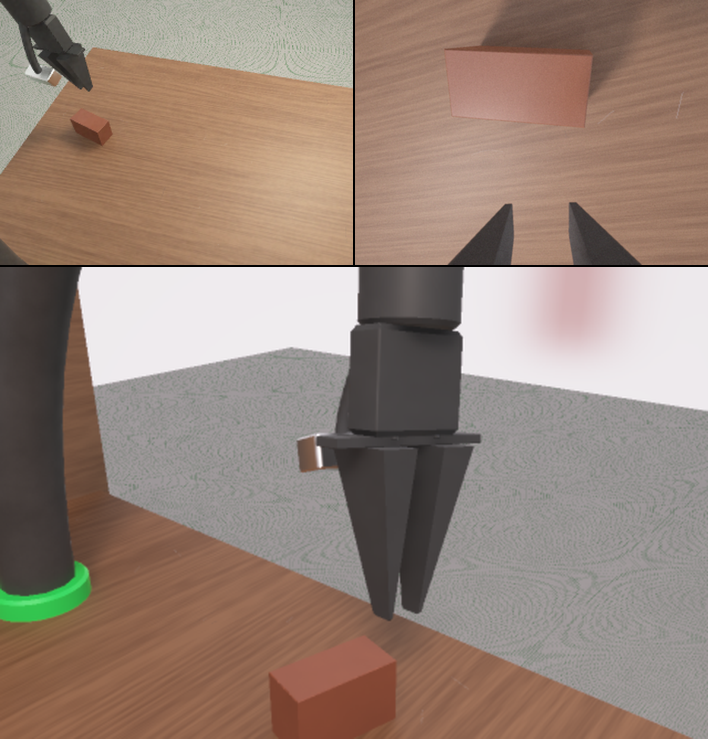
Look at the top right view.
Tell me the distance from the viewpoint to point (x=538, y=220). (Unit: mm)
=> ~227 mm
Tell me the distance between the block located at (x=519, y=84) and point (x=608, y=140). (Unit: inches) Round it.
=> ~4 in
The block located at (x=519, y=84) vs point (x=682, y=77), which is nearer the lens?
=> the block located at (x=519, y=84)
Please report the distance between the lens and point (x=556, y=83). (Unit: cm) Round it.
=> ~12 cm
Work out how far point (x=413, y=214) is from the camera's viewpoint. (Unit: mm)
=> ~255 mm
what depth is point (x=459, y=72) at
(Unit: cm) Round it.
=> ~13 cm
